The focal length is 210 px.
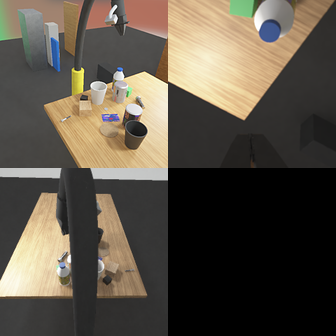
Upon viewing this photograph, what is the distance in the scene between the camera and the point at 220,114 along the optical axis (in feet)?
6.862

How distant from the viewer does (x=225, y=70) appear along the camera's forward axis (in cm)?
54.5

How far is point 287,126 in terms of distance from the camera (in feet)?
6.513

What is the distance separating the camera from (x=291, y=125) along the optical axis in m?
1.969

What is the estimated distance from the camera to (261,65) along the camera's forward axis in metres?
0.511

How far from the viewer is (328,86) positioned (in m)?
1.630

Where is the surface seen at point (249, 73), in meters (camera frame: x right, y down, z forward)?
(-0.006, -0.026, 0.534)

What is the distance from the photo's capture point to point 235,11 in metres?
0.395

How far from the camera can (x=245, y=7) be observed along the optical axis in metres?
0.387

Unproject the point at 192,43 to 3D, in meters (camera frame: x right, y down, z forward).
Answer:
(-0.151, -0.103, 0.513)

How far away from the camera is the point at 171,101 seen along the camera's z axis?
84.14 inches
